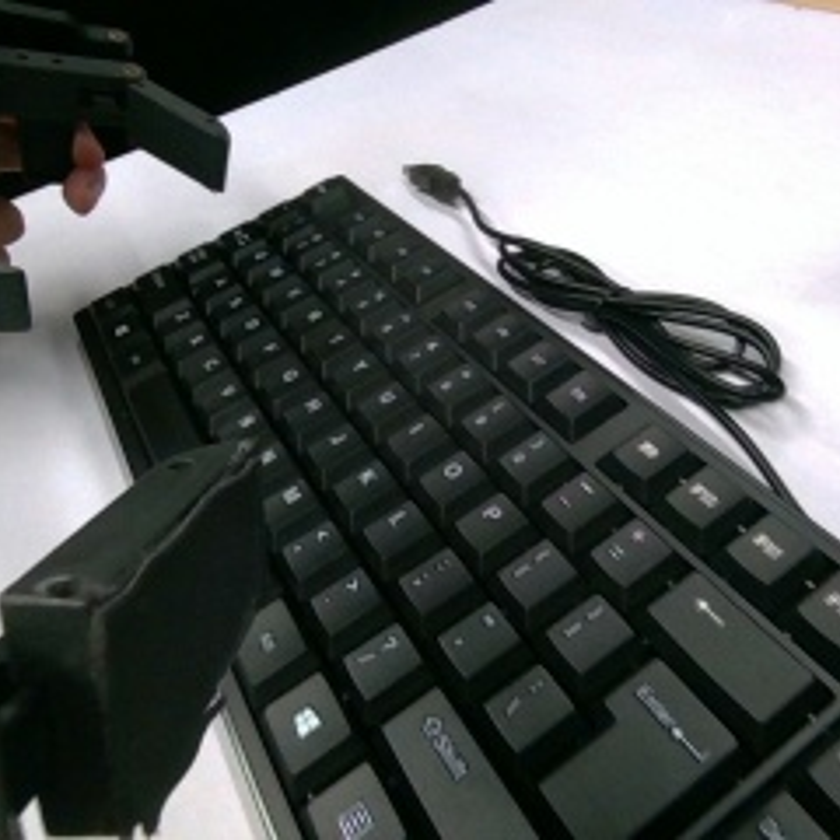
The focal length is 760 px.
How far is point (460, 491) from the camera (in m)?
0.191
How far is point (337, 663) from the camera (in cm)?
16.8
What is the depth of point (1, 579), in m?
0.229
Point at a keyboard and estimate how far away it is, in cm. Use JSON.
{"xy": [565, 652], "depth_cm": 15.4}
